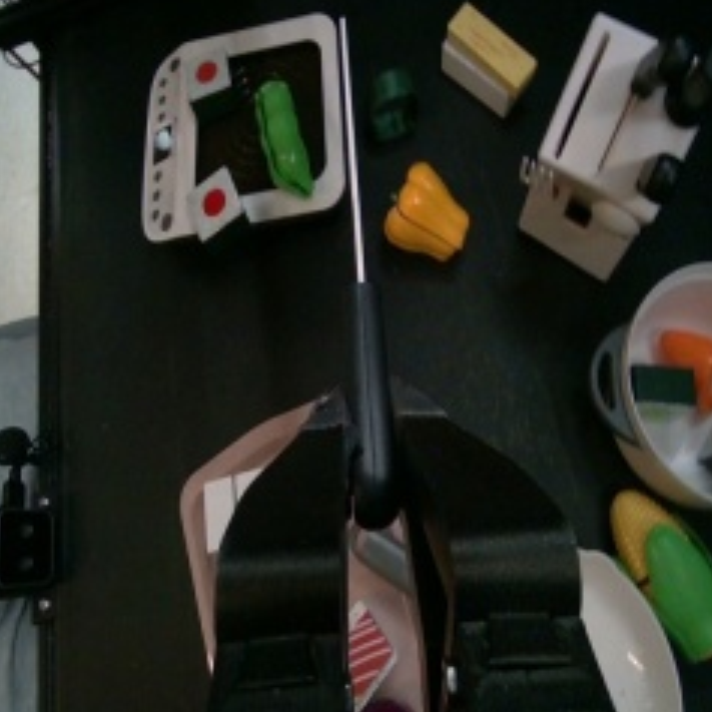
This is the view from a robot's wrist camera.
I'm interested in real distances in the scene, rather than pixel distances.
The distance from the point at (310, 635) to the point at (392, 557) is 24.6cm.
In camera coordinates, the point at (310, 635) has a depth of 7.2cm.
Along the camera's viewing axis, the point at (247, 461) is 36.1cm out.
When the point at (289, 343) and the point at (392, 557) are compared by camera distance, the farther is the point at (289, 343).
Looking through the camera, the point at (97, 464) is about 38.0cm away.
